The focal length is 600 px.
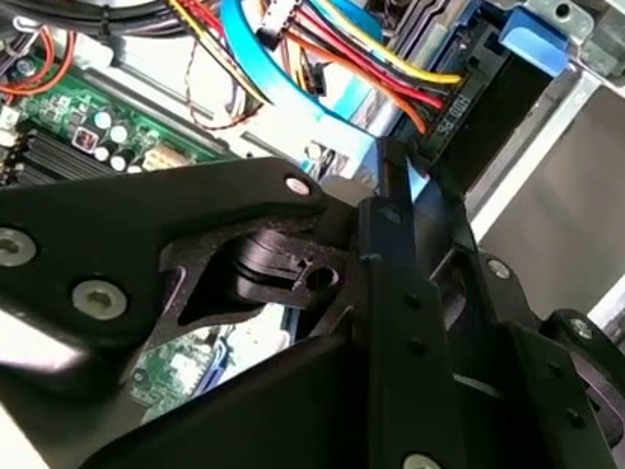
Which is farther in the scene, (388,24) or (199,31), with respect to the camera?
(388,24)

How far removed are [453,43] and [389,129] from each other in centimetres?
2.8

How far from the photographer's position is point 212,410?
0.072m

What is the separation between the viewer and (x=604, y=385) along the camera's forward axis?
0.343 feet

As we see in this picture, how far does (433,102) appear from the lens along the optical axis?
0.148m

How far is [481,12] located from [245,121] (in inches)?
6.56

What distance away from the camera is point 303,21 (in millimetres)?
140

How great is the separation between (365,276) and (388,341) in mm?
16

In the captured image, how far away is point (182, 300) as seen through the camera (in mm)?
103

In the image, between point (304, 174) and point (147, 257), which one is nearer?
point (147, 257)

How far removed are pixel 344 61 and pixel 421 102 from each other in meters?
0.022

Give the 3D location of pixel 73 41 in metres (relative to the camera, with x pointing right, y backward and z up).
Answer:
(-0.109, -0.282, 0.088)

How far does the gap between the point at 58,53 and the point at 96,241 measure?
0.250m

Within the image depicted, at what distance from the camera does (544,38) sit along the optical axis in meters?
0.135

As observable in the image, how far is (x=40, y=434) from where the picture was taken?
2.63 inches

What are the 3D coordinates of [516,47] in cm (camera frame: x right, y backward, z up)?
(4.8, -13.8, 4.4)

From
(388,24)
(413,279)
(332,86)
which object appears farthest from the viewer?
(332,86)

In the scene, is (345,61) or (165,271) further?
(345,61)

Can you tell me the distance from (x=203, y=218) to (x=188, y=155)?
226 mm

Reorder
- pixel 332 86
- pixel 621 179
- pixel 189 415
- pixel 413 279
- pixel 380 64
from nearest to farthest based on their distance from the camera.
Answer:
pixel 189 415
pixel 413 279
pixel 380 64
pixel 621 179
pixel 332 86

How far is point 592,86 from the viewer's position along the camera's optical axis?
0.146m

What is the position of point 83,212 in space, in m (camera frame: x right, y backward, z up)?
(-0.030, -0.083, 0.003)

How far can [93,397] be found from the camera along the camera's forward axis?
0.072 metres
